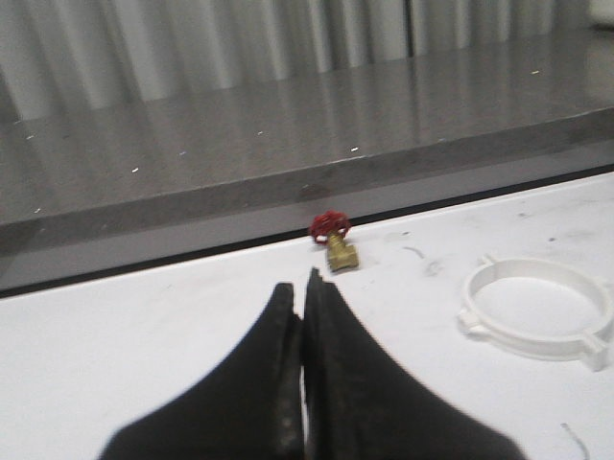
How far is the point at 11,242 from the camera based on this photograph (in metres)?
0.55

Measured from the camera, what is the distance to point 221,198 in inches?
22.67

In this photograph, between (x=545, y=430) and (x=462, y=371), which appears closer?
(x=545, y=430)

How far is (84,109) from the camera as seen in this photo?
1.14m

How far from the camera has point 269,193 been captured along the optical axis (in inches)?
23.01

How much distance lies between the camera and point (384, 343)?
421mm

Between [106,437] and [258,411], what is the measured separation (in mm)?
371

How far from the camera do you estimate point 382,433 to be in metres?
0.06

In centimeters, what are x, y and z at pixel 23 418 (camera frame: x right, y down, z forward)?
(-24.0, 17.7, 39.8)

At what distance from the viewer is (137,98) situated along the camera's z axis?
1162 mm

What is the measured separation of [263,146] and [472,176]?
0.29 meters

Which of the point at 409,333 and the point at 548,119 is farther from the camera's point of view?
the point at 548,119

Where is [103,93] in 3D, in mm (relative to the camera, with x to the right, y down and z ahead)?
(-483, -272, 1119)

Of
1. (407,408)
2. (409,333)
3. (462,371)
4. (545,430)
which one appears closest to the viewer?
(407,408)

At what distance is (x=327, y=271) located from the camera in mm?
536

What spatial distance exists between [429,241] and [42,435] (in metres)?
0.43

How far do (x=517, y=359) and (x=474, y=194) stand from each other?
0.976ft

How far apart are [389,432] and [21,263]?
62.1 centimetres

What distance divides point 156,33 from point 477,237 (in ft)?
2.92

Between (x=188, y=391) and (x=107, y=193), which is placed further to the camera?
(x=107, y=193)

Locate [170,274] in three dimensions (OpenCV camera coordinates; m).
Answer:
(-0.168, 0.080, 0.575)

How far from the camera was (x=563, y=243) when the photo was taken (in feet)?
1.72

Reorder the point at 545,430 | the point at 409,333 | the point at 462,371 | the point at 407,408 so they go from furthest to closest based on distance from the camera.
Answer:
the point at 409,333 > the point at 462,371 > the point at 545,430 > the point at 407,408
